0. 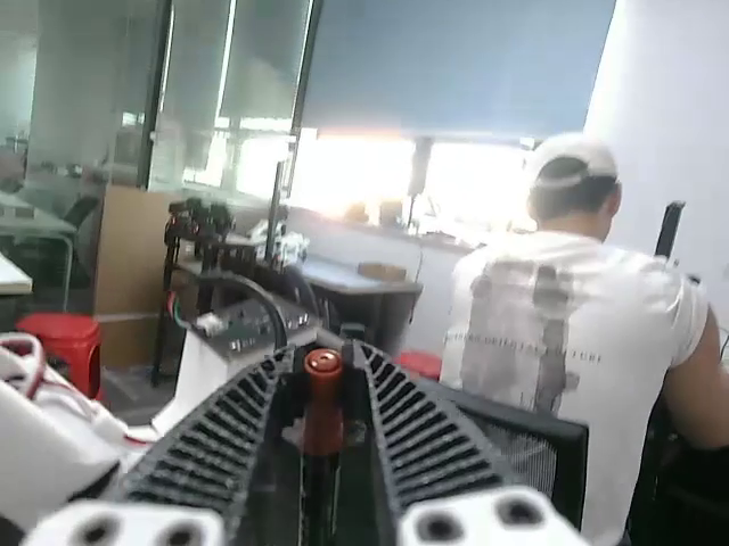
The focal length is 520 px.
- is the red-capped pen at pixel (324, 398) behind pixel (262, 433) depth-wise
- yes
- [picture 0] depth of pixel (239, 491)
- about 3.2 inches
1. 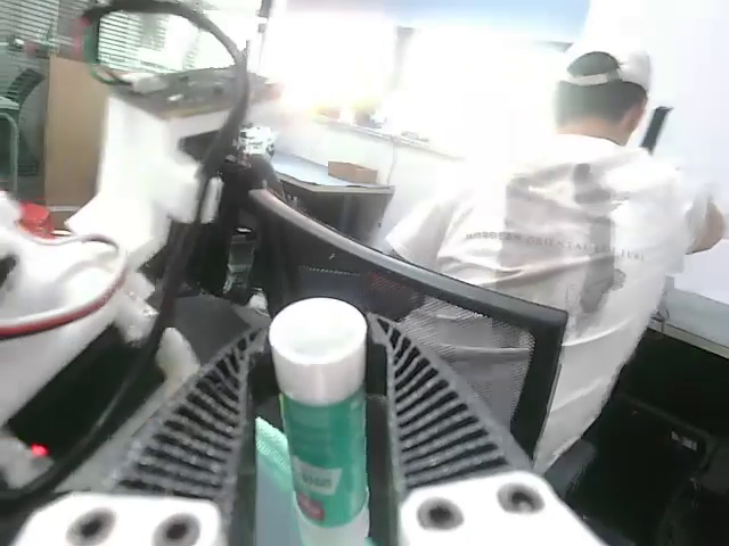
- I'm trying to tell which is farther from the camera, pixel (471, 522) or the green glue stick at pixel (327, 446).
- the green glue stick at pixel (327, 446)
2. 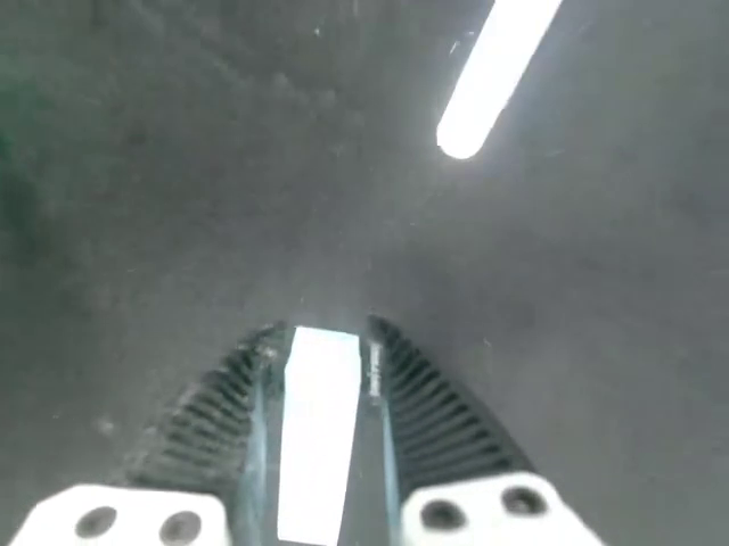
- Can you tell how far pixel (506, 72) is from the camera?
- about 5.4 inches
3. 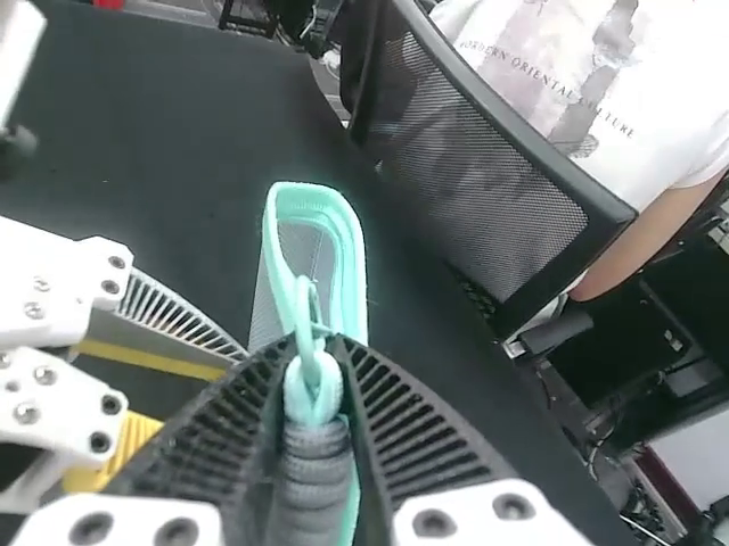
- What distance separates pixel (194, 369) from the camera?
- about 7.8 inches
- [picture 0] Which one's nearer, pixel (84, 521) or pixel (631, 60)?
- pixel (84, 521)
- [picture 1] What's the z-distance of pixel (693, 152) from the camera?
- about 68.2 inches
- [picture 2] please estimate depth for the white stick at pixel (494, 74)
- about 5.4 inches
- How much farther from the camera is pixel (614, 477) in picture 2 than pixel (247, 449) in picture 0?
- 4.1 inches
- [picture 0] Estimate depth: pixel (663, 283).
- about 29.5 inches
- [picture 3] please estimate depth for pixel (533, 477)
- about 18.1 inches
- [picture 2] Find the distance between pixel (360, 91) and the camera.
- about 5.5 inches
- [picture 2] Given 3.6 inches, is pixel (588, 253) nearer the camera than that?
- no
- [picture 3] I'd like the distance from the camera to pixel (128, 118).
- about 20.0 inches
